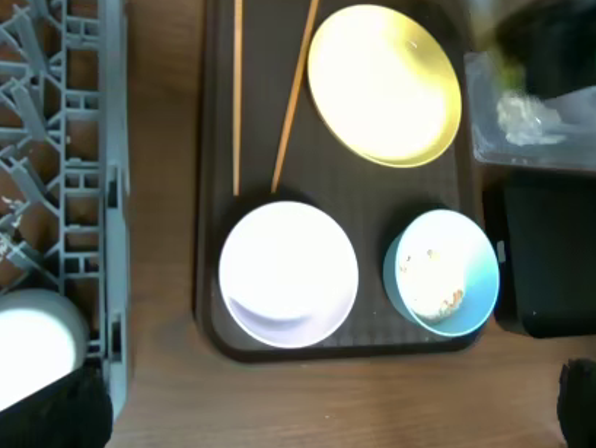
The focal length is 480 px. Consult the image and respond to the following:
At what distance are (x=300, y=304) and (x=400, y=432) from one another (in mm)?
160

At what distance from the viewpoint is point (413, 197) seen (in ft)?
1.644

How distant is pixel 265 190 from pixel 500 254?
0.871 ft

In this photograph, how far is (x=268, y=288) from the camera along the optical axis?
425 millimetres

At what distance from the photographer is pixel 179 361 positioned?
39.9 cm

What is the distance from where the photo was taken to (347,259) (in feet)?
1.368

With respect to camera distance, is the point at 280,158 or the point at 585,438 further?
the point at 280,158

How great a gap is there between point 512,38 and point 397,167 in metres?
0.174

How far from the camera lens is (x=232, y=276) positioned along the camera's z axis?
40.9cm

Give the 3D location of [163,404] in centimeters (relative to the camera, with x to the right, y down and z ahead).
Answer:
(-10.7, 14.6, 38.8)

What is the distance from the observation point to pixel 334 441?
0.427m

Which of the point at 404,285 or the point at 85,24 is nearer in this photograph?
the point at 85,24

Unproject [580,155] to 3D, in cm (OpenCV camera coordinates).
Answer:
(35.8, -8.7, 57.5)

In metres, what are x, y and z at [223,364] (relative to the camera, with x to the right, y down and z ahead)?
(-0.063, 0.119, 0.409)

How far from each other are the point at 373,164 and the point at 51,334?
331 mm

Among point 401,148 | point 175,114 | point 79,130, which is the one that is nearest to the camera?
point 79,130

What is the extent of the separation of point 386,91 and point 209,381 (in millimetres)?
345

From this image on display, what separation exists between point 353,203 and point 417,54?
0.199m

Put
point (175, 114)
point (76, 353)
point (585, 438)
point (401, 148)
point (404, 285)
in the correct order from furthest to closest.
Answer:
point (401, 148), point (404, 285), point (175, 114), point (76, 353), point (585, 438)

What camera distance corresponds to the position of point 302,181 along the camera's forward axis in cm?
46.2

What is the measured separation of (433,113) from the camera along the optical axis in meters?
0.527

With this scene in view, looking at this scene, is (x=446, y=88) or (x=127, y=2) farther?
(x=446, y=88)

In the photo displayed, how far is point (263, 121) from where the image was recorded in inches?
18.14
